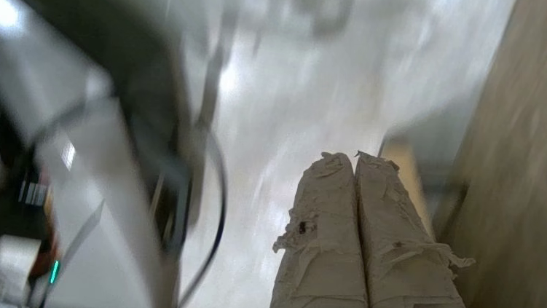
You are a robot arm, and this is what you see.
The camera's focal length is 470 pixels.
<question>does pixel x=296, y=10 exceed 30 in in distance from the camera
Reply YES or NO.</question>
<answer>NO</answer>
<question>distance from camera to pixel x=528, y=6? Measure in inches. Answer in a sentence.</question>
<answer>The distance between the camera and pixel x=528, y=6 comes out to 20.9 in.</answer>
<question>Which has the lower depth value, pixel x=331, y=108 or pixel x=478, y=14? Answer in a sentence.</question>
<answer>Of the two, pixel x=331, y=108 and pixel x=478, y=14, the one nearest the camera is pixel x=478, y=14.</answer>
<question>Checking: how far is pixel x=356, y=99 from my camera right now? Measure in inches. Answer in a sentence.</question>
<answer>The camera is separated from pixel x=356, y=99 by 25.2 in.</answer>
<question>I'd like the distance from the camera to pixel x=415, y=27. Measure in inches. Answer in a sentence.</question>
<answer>The estimated depth of pixel x=415, y=27 from the camera is 22.5 in.</answer>
